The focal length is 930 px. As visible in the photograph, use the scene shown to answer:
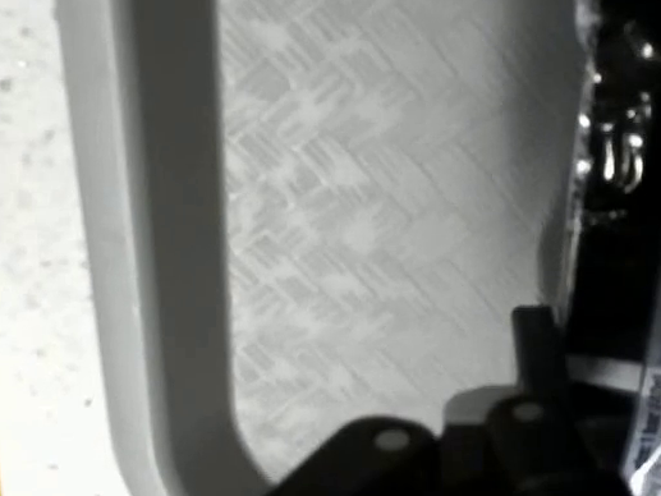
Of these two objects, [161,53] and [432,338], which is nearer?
[161,53]

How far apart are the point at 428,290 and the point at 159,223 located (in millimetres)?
51

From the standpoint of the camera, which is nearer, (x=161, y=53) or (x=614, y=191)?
(x=614, y=191)

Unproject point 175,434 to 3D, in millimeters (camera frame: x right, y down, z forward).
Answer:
(-31, 38, 195)

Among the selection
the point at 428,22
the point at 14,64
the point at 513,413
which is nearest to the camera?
the point at 513,413

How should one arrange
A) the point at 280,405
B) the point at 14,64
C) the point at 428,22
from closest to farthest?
the point at 428,22
the point at 14,64
the point at 280,405

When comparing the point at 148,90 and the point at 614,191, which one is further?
the point at 148,90

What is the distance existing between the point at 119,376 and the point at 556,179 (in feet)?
0.296

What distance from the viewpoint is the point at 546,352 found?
14.0 cm

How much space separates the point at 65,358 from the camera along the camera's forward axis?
0.209 m

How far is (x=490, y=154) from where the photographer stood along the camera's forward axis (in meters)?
0.165

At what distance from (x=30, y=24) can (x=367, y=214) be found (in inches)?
2.63

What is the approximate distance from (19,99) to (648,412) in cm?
12.4

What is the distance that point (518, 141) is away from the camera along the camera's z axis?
0.533 feet

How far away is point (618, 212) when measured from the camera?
135 mm

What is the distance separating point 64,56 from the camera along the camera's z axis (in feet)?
0.504

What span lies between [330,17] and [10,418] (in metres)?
0.121

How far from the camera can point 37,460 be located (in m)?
0.227

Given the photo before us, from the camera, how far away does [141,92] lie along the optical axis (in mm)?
157

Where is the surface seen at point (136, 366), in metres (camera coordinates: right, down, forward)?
(-0.036, 0.022, 0.182)

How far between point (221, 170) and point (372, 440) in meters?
0.073

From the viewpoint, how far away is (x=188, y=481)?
0.658 feet

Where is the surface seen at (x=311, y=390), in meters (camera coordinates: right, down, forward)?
(-0.004, 0.030, 0.199)
